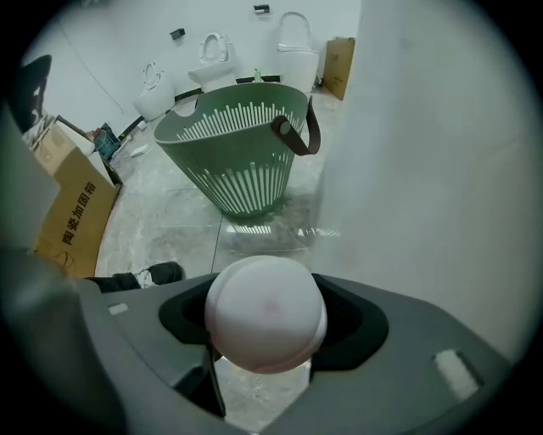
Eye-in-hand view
camera-to-point at x=226, y=156 distance:
17 cm
the point at x=232, y=250 behind the point at x=288, y=279 (depth):
32 cm
depth at the point at x=281, y=277:
6 cm
the point at x=254, y=153 range from camera:
18 cm
the point at x=305, y=173 range from camera:
50 cm
the point at x=288, y=279 / the point at x=226, y=156 distance:
17 cm
